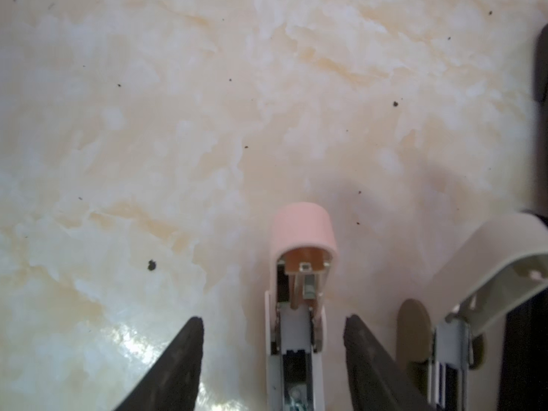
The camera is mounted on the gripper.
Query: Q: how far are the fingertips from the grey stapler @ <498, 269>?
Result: 82 mm
